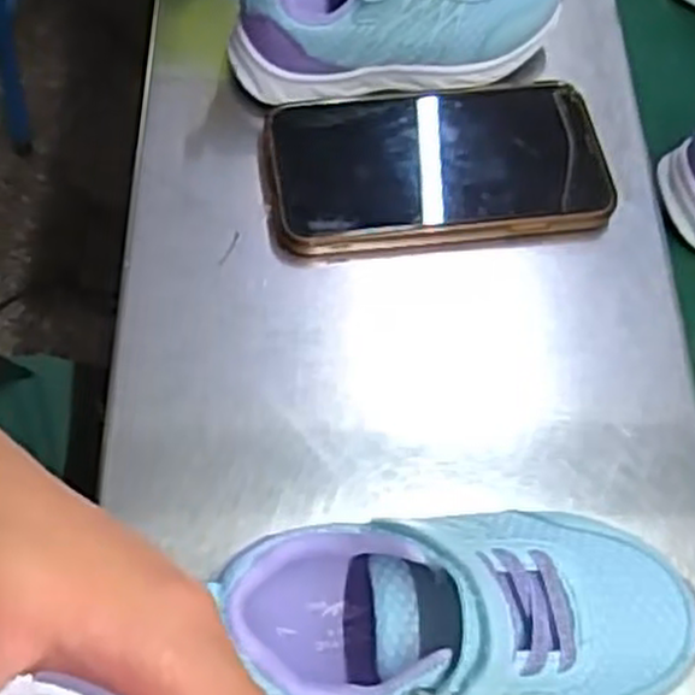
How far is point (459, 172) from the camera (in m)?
0.427
